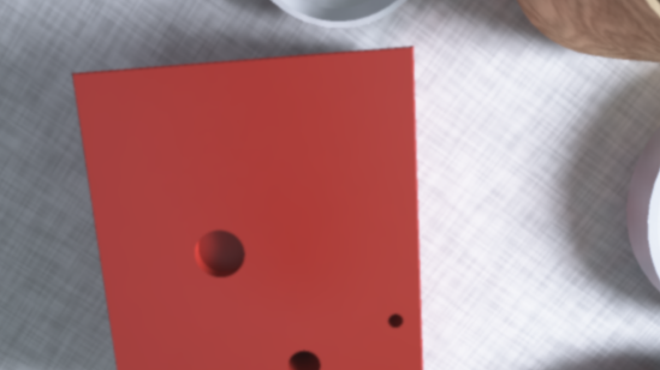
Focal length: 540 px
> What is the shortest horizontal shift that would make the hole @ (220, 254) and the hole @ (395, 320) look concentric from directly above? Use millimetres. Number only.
50
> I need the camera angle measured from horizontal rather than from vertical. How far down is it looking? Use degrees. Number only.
78
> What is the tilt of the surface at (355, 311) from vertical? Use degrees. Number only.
90
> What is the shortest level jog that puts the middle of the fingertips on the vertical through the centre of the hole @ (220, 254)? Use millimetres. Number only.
29
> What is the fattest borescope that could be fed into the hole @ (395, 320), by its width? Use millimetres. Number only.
4
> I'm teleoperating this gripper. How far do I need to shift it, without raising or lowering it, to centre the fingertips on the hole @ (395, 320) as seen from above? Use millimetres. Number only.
26
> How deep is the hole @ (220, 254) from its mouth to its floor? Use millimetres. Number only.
5
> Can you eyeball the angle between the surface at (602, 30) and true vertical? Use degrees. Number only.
2
